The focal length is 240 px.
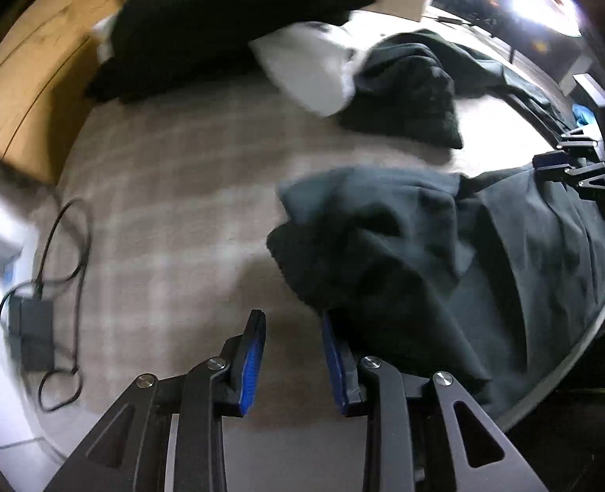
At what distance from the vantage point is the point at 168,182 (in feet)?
0.556

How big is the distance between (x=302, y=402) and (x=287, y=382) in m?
0.017

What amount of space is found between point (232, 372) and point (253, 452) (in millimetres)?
104

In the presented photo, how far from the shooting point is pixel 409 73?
0.527 ft

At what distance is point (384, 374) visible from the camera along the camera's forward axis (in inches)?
2.65

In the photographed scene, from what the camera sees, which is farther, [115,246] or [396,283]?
[115,246]

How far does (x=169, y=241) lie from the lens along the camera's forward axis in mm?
156

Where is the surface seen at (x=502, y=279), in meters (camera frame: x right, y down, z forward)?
(0.151, 0.024, 0.134)

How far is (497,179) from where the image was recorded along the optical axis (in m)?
0.156

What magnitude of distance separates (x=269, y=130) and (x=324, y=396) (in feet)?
0.656

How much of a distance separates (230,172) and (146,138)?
4.38 inches

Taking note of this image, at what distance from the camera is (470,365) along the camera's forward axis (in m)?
0.089

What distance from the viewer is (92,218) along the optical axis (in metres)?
0.163

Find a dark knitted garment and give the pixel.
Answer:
(408, 89)

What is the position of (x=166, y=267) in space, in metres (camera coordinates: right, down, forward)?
(-0.096, 0.015, 0.151)

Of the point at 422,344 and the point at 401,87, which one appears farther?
the point at 401,87

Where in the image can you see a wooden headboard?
(35,78)

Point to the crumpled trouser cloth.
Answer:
[416,262]

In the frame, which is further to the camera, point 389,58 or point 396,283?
point 389,58

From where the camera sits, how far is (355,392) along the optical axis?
0.065 meters
